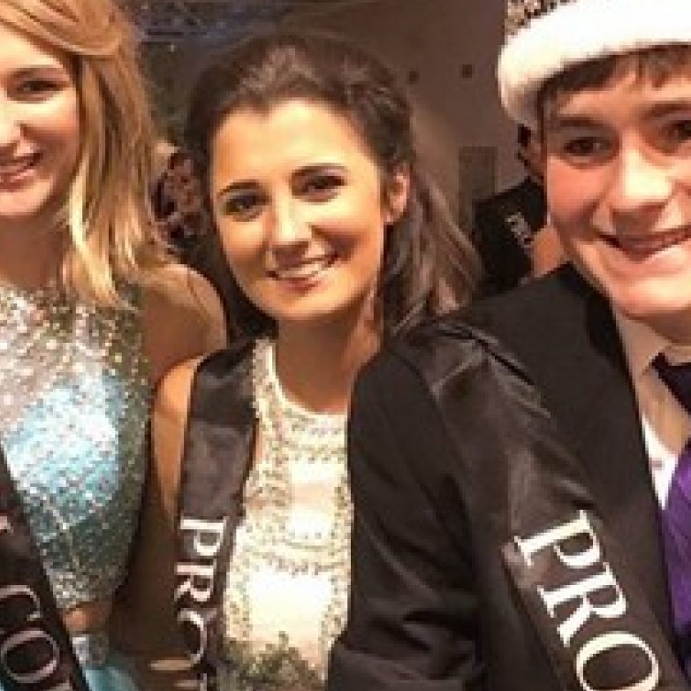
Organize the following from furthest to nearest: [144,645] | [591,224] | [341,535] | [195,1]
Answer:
[195,1] > [144,645] > [341,535] > [591,224]

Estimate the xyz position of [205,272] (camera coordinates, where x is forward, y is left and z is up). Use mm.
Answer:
(2005, 173, 90)

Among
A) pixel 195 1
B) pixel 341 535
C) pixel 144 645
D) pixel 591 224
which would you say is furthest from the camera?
pixel 195 1

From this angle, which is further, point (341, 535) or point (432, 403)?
point (341, 535)

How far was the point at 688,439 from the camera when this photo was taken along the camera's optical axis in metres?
1.25

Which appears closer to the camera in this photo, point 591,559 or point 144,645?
point 591,559

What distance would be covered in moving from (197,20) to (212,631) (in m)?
9.62

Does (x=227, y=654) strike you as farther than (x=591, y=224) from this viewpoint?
Yes

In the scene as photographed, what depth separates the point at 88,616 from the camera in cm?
195

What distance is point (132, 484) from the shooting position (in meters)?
1.94

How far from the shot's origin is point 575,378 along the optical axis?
128cm

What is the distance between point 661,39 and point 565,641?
46 centimetres

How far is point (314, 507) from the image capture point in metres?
1.76

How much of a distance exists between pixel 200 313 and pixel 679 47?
3.29ft

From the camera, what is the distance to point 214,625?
1.76 meters

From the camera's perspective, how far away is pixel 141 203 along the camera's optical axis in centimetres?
200

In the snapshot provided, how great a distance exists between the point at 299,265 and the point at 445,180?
40 cm

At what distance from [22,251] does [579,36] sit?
0.94 metres

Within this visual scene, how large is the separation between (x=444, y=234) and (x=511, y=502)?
67 centimetres

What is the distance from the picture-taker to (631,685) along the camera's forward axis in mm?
1254

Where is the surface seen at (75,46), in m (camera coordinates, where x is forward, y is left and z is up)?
(1.83, 0.31, 0.34)

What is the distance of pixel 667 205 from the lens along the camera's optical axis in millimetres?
1142

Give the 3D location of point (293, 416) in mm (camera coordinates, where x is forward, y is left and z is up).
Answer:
(1785, 57, -78)
